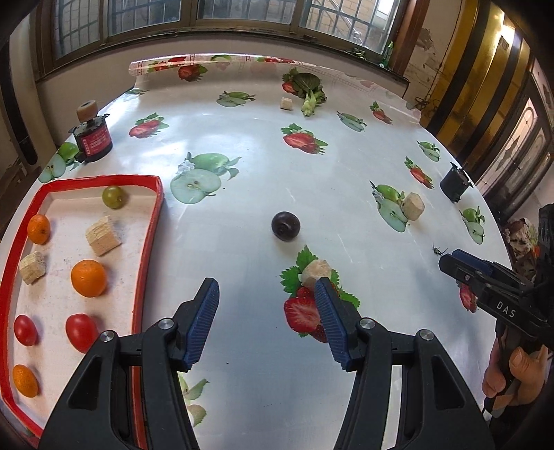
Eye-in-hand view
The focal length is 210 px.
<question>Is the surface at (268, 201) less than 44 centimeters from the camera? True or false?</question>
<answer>True</answer>
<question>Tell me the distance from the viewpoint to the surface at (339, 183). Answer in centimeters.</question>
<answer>27.7 centimeters</answer>
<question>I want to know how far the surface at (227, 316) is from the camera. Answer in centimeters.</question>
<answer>16.1 centimeters</answer>
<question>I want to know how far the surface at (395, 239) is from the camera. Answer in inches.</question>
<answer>9.3 inches</answer>
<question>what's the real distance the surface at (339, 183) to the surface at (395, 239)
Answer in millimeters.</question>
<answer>107 millimeters</answer>
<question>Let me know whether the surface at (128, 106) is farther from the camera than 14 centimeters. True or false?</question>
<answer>True</answer>
